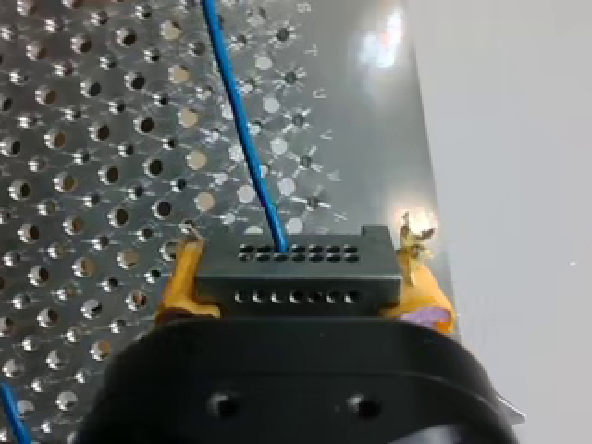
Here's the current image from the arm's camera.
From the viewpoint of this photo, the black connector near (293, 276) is 4 inches away.
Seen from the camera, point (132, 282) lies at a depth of 10 inches.
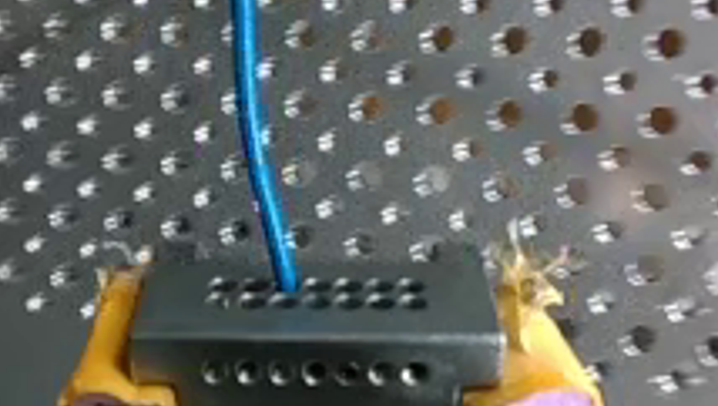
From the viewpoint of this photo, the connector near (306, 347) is 4 inches away.
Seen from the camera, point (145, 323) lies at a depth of 5 inches.
